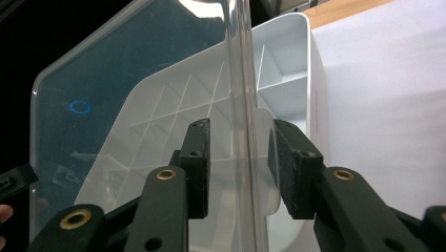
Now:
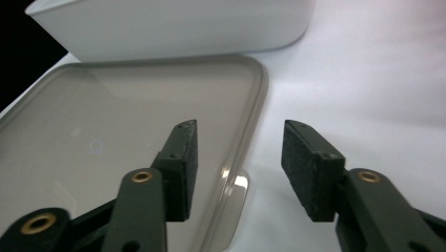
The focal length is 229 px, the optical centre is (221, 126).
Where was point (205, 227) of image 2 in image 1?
out of view
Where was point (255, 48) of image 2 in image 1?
out of view
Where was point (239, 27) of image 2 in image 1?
out of view
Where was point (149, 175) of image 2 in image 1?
on the gripper
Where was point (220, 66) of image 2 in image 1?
out of view
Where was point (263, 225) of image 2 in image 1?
out of view
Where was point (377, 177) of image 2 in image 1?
on the gripper
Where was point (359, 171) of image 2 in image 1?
on the gripper
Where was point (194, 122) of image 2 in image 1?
on the gripper
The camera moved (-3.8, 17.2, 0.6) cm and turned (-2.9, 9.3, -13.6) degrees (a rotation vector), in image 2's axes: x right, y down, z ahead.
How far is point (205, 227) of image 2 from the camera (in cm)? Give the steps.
Match in image 1: out of view, so can't triangulate
Depth by eye: about 11.9 cm
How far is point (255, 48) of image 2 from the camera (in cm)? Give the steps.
Match in image 1: out of view, so can't triangulate
Depth by eye: about 19.0 cm
